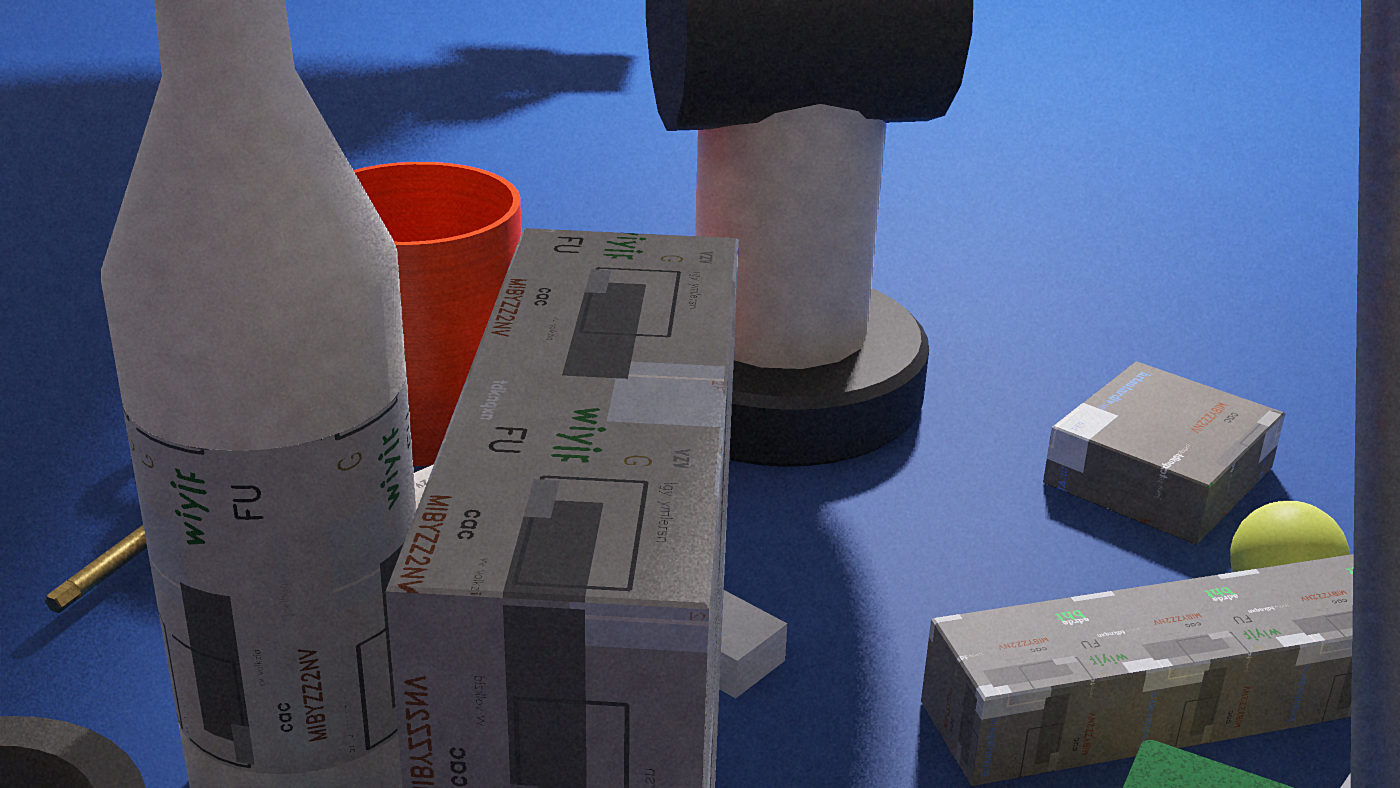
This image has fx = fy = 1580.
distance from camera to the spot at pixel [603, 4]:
51.5 inches.
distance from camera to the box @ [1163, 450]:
25.6 inches.
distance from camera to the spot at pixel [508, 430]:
12.8 inches.
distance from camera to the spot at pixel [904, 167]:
39.5 inches.
